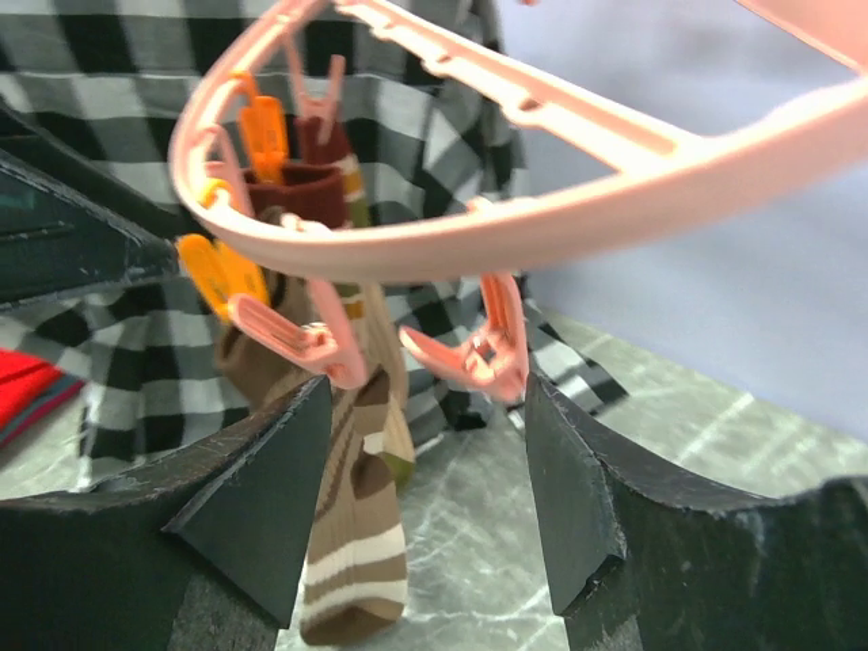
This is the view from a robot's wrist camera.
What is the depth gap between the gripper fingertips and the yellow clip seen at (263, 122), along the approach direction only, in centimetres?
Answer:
20.5 cm more.
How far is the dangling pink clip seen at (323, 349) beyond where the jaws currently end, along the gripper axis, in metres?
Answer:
0.035 m.
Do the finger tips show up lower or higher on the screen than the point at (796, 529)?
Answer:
In the photo, the finger tips appear higher than the point at (796, 529).
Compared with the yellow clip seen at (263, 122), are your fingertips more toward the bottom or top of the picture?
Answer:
The fingertips are closer to the bottom edge than the yellow clip seen at (263, 122).
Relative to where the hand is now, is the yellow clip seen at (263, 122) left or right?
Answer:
I'm going with left.
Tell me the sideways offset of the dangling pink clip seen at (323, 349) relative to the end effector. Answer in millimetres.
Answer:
39 mm left.
